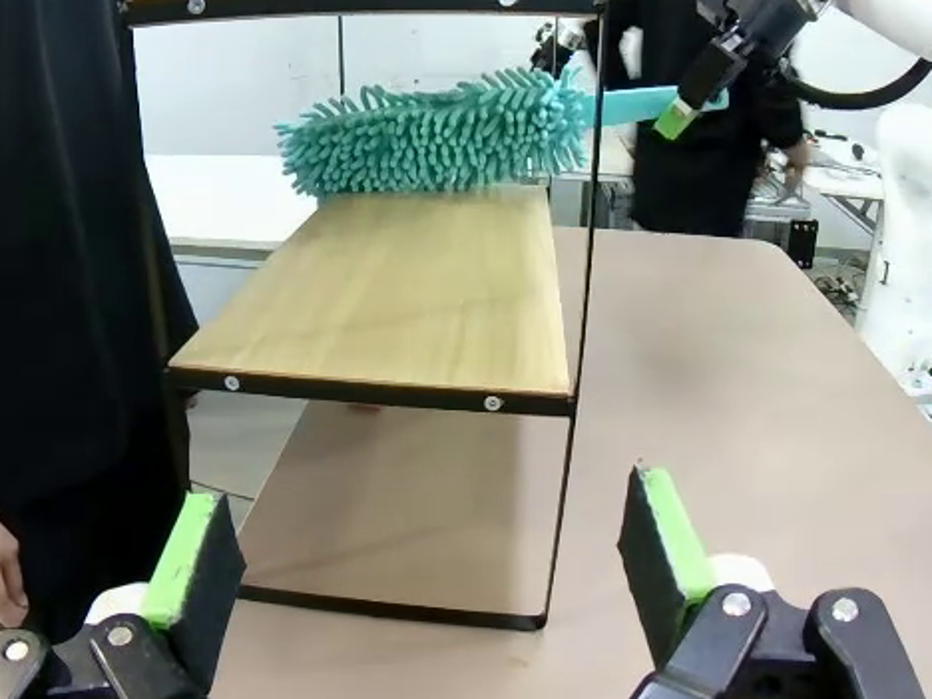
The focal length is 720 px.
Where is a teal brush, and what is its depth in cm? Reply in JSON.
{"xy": [512, 126], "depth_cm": 64.0}
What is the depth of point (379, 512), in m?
0.48
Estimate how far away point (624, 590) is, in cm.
40.2
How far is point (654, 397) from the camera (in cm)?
61.6
